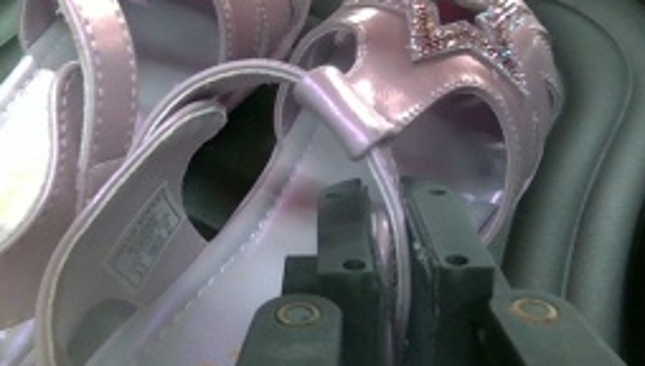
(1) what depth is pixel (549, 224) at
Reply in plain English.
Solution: I'd say 0.166 metres.
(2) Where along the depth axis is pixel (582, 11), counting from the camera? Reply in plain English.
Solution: The camera is 0.214 metres from pixel (582, 11).
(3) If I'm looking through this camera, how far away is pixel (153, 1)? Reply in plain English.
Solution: That's 0.171 metres.
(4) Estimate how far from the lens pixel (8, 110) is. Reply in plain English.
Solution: 0.145 metres from the camera.
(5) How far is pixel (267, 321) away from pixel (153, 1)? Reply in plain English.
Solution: I get 0.133 metres.
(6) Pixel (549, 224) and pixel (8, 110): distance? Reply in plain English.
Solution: It comes to 0.155 metres.
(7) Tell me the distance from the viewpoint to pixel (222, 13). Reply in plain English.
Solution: Close to 0.143 metres.
